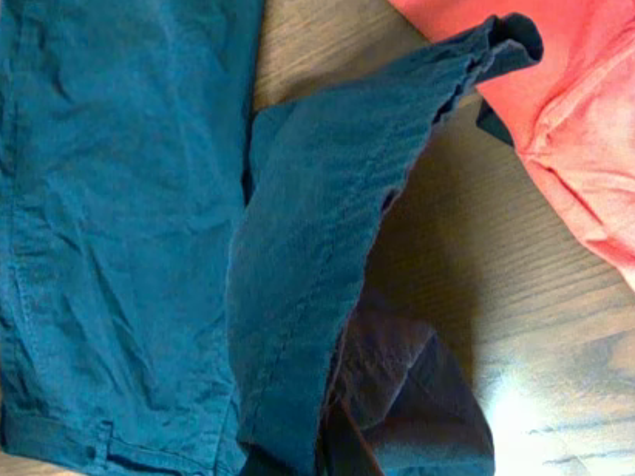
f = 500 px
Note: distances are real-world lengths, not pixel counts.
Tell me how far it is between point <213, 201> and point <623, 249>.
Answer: 0.292 m
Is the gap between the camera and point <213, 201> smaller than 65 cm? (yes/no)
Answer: Yes
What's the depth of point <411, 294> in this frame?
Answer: 0.368 m
